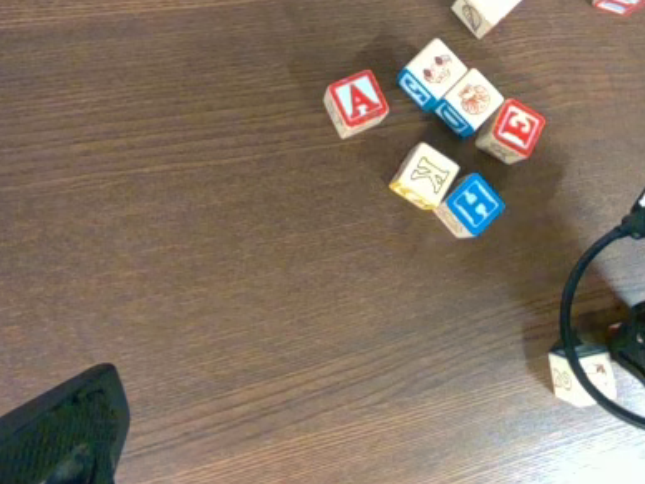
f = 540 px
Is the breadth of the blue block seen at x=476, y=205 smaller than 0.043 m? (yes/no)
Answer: yes
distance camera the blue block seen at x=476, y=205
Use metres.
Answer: around 0.346 m
